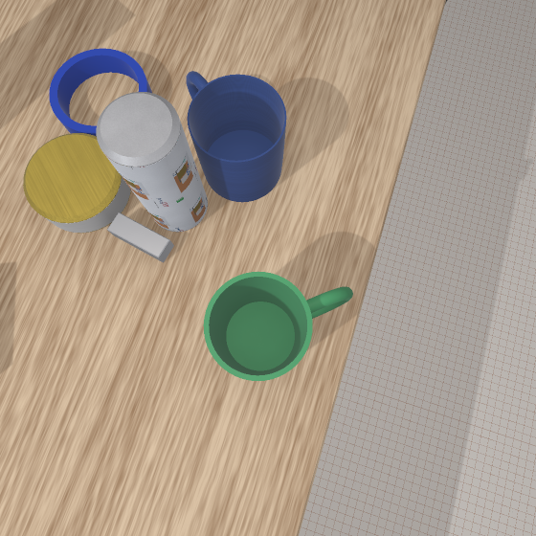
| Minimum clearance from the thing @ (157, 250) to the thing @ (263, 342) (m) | 0.08 |
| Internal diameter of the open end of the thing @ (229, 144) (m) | 0.07 |
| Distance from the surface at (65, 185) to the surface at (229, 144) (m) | 0.15 |
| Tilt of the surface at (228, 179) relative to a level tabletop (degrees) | 89 |
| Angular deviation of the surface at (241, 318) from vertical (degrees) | 90 |
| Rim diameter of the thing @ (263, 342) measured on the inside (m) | 0.06 |
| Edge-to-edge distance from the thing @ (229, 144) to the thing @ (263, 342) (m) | 0.09 |
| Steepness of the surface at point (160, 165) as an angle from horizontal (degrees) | 89 |
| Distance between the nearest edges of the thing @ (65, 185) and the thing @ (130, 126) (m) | 0.02 |
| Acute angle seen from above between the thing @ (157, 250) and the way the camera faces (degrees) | 61 |
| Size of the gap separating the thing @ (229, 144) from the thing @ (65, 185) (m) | 0.07 |
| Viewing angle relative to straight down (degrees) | 14 |
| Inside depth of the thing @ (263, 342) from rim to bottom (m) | 0.09 |
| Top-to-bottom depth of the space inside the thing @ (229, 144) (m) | 0.08 |
